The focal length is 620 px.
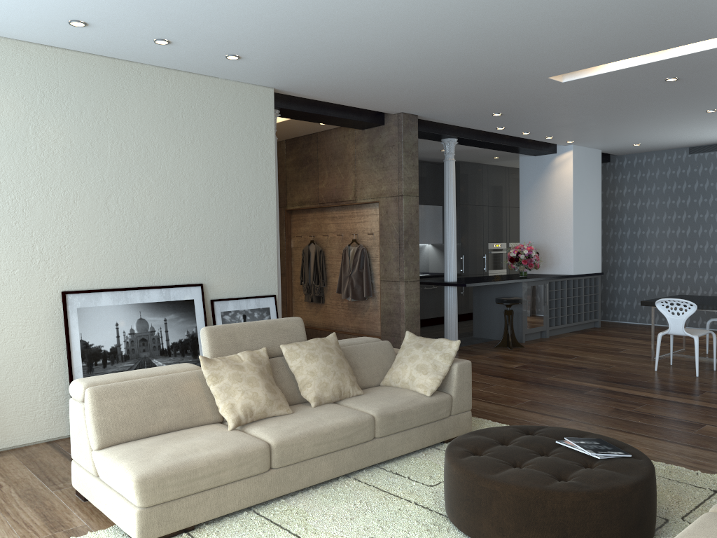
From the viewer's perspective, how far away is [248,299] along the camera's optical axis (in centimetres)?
587

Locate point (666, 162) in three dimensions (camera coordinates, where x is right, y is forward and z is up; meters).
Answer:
(5.21, 10.50, 1.81)

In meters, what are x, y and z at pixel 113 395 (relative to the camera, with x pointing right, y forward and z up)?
(-1.37, 3.48, -0.71)

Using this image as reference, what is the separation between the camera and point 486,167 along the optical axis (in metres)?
12.0

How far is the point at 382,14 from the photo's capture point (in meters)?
4.15

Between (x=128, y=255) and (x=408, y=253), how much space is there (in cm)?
333

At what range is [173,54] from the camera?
494 cm

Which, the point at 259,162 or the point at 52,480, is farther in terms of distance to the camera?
the point at 259,162

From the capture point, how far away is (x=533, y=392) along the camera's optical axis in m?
6.04

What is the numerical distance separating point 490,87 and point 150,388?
436cm

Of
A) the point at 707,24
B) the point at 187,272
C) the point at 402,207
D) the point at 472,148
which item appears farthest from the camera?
the point at 472,148

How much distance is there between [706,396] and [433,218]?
255 inches

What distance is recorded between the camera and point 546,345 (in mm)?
8784

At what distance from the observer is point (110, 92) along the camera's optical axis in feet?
16.4

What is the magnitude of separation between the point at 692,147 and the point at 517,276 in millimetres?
3746

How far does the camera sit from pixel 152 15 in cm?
411

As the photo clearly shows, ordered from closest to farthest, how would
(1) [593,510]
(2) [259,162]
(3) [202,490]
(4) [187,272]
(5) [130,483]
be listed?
(1) [593,510], (5) [130,483], (3) [202,490], (4) [187,272], (2) [259,162]

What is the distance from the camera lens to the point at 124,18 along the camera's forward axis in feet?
13.6

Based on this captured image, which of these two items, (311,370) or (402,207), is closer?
(311,370)

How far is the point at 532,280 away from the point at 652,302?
6.34ft

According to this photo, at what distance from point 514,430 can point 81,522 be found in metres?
2.45

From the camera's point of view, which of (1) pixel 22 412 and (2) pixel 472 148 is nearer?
(1) pixel 22 412

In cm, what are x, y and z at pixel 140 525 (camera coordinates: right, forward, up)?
(-104, 296, -122)
